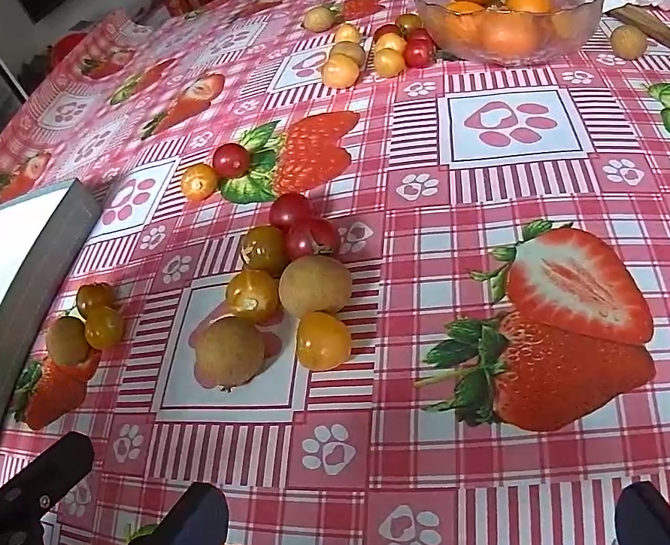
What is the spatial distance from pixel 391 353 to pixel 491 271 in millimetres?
51

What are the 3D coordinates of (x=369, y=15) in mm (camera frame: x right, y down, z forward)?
(21, -240, 382)

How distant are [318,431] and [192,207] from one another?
0.168 metres

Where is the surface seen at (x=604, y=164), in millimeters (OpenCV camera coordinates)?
(122, -56, 187)

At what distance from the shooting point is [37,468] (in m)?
0.137

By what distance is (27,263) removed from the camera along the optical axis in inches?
9.89

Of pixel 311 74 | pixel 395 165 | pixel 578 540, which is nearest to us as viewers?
pixel 578 540

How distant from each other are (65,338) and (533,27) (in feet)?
0.984

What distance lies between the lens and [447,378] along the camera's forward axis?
0.496 feet

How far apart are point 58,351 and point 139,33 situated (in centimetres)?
65.3

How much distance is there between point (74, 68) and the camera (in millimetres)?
556

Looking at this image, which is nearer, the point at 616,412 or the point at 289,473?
the point at 616,412

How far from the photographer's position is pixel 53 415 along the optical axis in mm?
211

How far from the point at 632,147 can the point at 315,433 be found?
19.7cm

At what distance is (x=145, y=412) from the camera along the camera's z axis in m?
0.188

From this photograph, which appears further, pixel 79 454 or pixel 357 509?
pixel 79 454

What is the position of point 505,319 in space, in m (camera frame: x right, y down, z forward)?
(0.061, 0.016, 0.157)

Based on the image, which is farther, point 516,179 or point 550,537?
point 516,179

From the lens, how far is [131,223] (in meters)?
0.287

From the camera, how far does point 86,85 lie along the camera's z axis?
56.2 centimetres

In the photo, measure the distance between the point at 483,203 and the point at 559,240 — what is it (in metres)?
0.039

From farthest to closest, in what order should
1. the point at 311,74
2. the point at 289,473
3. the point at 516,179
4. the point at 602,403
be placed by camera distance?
the point at 311,74 → the point at 516,179 → the point at 289,473 → the point at 602,403

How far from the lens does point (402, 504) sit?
0.130 metres
